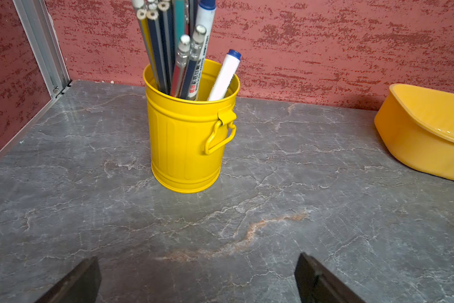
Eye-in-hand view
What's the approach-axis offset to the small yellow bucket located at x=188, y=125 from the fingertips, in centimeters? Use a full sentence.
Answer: Measured along the approach axis, the fingertips are short of the small yellow bucket located at x=188, y=125 by 11.0 centimeters.
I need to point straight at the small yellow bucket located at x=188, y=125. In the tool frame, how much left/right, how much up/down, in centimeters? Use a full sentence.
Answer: To center the small yellow bucket located at x=188, y=125 on the tool axis, the gripper moves 0.8 centimeters to the left and 2.4 centimeters up.
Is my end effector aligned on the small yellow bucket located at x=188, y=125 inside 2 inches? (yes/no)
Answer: Yes
